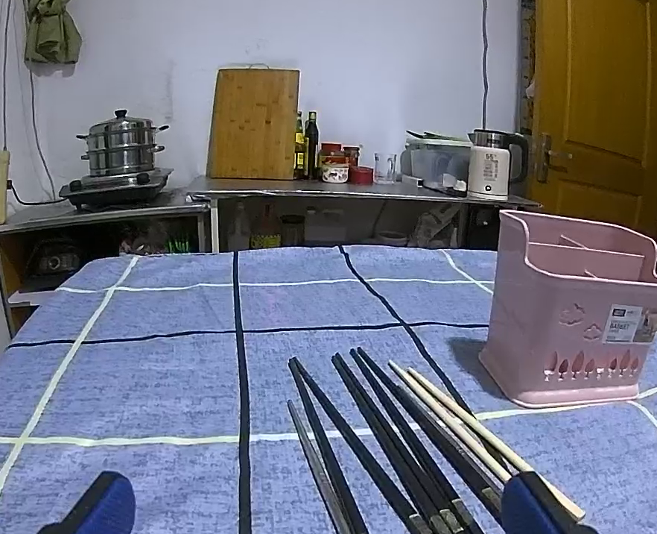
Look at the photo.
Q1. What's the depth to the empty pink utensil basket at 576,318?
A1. 31.3cm.

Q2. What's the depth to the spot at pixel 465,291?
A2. 58.8cm.

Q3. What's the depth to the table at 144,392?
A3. 32.4cm.

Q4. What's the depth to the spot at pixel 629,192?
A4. 169.6cm.

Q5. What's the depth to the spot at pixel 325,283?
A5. 58.5cm.

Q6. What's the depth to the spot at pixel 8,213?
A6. 125.1cm.

